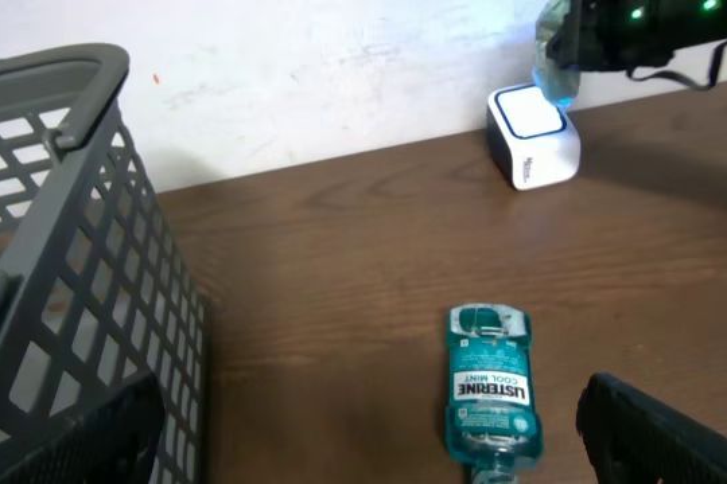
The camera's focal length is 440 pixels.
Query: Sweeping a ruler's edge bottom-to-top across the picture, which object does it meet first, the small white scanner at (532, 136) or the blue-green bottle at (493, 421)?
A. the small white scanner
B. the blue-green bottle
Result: B.
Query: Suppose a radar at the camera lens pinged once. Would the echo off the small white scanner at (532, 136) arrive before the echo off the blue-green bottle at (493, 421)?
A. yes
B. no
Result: B.
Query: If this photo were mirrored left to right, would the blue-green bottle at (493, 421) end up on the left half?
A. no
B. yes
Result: B.
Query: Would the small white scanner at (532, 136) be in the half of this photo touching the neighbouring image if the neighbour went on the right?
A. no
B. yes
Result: B.
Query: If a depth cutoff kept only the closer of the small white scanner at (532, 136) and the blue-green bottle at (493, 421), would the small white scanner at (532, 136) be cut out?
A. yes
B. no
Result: A.
